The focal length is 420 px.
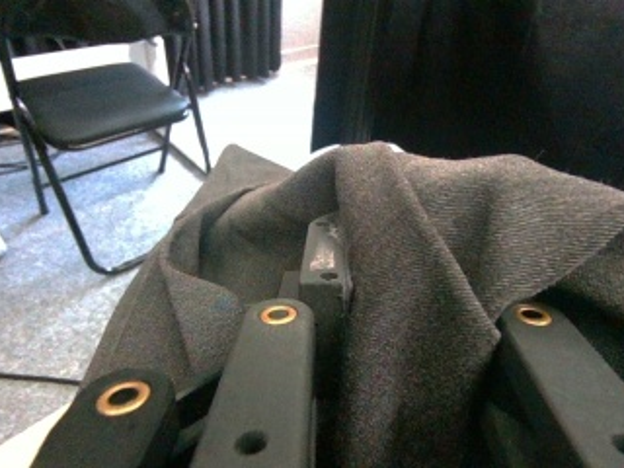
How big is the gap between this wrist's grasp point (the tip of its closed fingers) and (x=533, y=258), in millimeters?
44

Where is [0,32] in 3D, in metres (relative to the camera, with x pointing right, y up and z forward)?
(-0.609, 0.397, 0.871)

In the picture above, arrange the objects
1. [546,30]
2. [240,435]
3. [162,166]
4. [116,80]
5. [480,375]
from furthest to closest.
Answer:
[162,166], [116,80], [546,30], [480,375], [240,435]

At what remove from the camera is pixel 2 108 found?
138.1 centimetres

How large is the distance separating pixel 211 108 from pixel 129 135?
3.352 feet

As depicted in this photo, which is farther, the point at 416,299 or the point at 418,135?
the point at 418,135

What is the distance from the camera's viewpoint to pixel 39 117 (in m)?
1.046

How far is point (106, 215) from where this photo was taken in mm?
1458

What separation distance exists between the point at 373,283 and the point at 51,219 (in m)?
1.591

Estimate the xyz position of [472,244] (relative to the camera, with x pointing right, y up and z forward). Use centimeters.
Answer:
(3.2, -0.2, 8.2)

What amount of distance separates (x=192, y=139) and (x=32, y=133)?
32.16 inches

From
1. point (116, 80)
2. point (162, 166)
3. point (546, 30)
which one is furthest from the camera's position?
point (162, 166)

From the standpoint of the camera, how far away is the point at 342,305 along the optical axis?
0.266 feet

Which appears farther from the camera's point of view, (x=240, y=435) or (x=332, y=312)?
(x=332, y=312)

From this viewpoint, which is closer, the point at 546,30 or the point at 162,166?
the point at 546,30

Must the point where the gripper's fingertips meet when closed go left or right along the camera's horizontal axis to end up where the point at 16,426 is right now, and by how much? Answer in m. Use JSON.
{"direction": "left", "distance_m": 0.646}

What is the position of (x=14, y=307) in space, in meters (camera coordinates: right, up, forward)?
(-0.781, -0.193, 1.164)

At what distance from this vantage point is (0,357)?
41.63 inches

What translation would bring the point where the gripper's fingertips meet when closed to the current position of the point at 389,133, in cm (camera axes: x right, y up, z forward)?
(28.0, 39.3, 149.9)

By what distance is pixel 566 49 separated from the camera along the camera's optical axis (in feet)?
3.408

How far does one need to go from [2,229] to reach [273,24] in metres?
1.589

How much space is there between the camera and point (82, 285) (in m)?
1.233

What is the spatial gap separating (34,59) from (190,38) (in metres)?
0.596

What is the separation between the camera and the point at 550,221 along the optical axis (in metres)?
0.076

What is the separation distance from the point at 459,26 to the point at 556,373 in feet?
4.795

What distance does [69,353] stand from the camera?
3.529 feet

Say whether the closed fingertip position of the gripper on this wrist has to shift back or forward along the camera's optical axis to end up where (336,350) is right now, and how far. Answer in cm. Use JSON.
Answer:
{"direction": "back", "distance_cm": 3.0}
